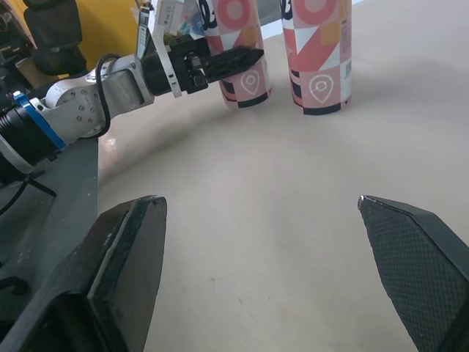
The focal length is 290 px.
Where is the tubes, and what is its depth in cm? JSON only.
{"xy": [315, 58], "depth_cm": 26.5}
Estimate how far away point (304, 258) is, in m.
0.187
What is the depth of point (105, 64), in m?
0.323
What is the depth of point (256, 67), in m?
0.333
